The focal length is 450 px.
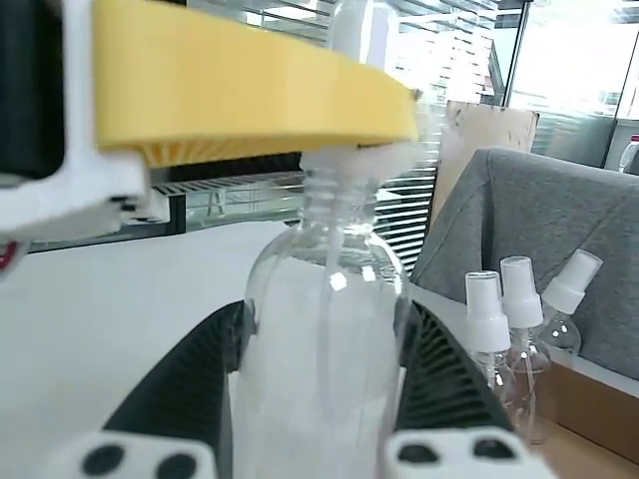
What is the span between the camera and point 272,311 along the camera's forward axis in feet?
0.38

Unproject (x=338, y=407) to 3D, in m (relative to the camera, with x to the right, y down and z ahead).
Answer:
(0.007, 0.044, 0.118)

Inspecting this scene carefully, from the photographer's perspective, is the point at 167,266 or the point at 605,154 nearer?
the point at 167,266

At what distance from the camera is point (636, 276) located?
396 millimetres

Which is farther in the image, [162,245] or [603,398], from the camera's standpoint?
[162,245]

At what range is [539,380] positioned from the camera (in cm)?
29.1

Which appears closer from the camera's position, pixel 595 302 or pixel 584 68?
pixel 595 302

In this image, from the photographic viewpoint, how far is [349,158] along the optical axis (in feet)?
0.36

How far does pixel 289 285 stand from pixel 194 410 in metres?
0.04

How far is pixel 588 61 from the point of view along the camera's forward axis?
2465 millimetres

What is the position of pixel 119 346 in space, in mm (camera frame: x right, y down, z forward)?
(-177, 101, 415)

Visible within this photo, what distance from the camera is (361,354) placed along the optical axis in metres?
0.12

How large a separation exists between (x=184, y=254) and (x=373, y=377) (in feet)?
1.83

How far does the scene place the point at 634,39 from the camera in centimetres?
259.6

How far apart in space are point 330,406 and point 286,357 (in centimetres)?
1.7

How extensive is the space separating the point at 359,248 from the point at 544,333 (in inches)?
9.19

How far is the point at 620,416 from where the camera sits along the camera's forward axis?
31.0 cm

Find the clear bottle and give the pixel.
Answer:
[325,269]
